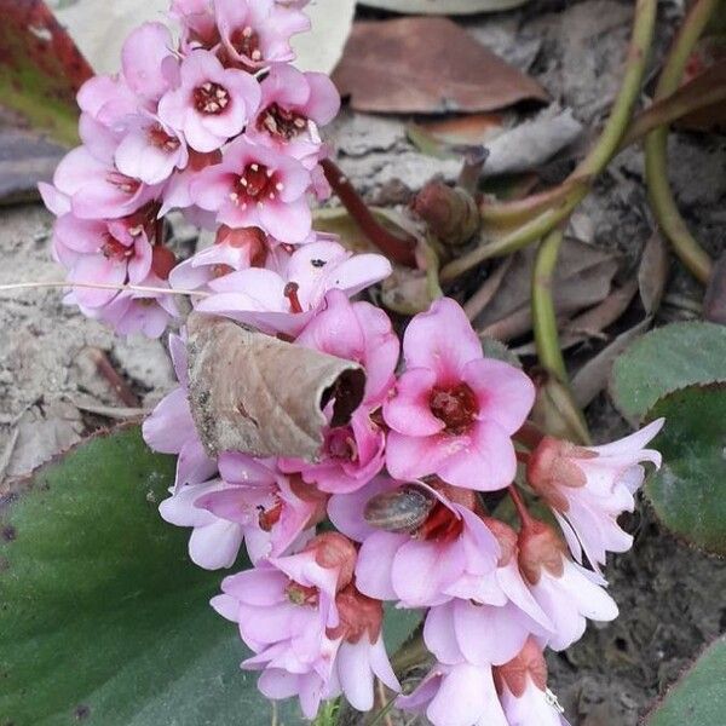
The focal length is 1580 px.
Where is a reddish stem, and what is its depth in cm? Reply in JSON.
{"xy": [368, 219], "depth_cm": 30.5}
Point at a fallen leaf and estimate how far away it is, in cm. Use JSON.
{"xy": [427, 70], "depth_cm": 35.8}
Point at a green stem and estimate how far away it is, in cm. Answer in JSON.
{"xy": [547, 306], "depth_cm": 30.9}
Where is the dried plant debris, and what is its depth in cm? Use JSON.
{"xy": [264, 391], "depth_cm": 20.6}
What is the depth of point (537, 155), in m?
0.34
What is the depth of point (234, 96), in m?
0.25
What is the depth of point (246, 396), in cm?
20.9
